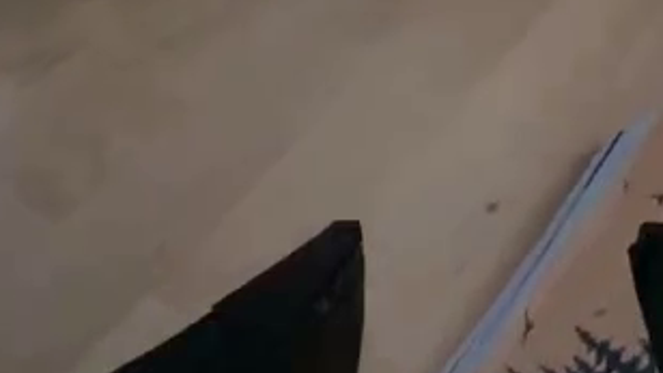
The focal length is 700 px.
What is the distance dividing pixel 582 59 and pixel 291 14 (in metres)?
0.13

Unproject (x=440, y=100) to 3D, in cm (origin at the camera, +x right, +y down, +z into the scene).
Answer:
(4.7, -3.7, 29.4)

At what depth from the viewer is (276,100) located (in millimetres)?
284

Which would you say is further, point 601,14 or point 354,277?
point 601,14

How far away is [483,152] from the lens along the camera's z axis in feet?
0.96

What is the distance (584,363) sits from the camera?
256 mm

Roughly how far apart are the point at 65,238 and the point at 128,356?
0.05 metres

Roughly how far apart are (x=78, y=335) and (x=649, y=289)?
211 millimetres

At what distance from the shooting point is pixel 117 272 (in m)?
0.26

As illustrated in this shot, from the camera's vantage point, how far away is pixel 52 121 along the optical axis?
0.888ft

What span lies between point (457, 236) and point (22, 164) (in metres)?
0.16

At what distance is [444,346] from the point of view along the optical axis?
27.6cm

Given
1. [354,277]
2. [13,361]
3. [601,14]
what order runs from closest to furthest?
[354,277] < [13,361] < [601,14]

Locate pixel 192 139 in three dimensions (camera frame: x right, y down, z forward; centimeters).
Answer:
(-5.2, -1.9, 27.7)

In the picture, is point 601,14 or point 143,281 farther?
point 601,14

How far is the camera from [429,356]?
27.4 cm

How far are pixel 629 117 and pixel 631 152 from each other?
0.04m

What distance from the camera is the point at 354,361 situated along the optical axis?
10.1 centimetres

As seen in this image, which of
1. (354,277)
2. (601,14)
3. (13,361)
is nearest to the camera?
(354,277)

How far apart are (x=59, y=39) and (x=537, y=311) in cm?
20.8

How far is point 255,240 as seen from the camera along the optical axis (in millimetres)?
273

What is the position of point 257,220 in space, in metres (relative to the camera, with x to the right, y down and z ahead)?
(-0.027, 0.013, 0.274)
